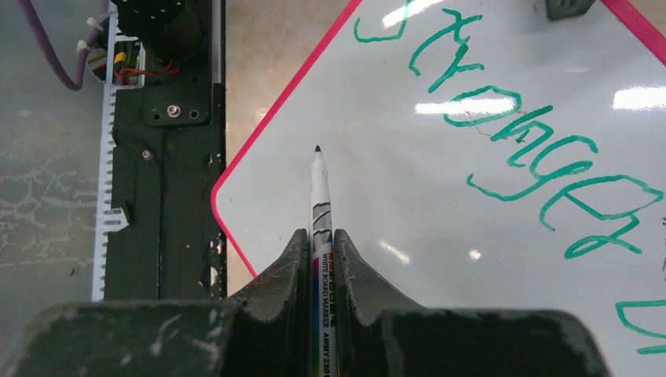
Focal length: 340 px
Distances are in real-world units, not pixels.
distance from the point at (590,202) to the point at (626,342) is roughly 6.8 centimetres
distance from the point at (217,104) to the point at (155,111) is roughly 6.5 centimetres
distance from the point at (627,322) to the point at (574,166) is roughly 7.6 centimetres
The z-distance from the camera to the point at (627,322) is 15.3 centimetres.
